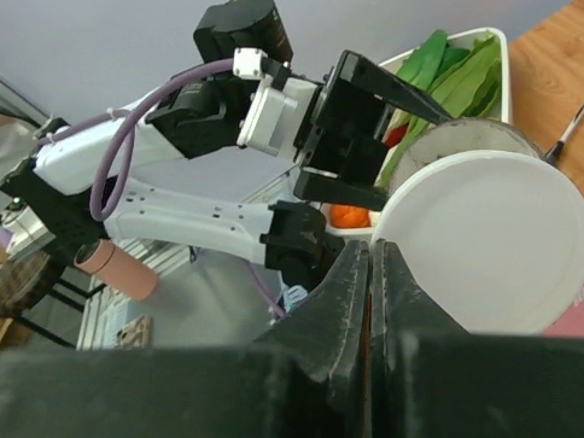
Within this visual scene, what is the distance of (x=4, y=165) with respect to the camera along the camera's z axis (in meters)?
0.825

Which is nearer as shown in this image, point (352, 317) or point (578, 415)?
point (578, 415)

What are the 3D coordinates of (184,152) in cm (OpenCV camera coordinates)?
(-10.1, -6.4, 51.4)

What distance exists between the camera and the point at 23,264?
182.2 cm

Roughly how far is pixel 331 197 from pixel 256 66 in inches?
4.49

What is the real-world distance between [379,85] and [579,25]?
0.553 meters

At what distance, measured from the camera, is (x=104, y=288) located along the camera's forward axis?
113.6 cm

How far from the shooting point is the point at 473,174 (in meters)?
0.137

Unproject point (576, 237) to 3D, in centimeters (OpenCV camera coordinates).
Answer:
(8.0, 0.5, 13.6)

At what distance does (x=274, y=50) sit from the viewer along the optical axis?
42.0cm

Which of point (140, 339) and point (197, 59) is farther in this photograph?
point (140, 339)

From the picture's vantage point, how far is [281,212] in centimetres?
65.8

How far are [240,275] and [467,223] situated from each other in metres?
0.764

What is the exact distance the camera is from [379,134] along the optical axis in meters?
0.441

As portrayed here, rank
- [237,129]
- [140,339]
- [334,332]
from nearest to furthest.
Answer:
[334,332] < [237,129] < [140,339]

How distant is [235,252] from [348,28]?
0.413 meters

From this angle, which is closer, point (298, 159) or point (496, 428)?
point (496, 428)

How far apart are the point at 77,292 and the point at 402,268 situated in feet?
6.874

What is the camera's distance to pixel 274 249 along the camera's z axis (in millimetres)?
635

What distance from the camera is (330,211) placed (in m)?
0.709

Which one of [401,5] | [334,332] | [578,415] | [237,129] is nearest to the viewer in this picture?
[578,415]

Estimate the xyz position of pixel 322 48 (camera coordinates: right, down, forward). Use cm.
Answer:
(5.1, -27.8, 83.2)

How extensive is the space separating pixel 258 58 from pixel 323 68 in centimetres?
53.1
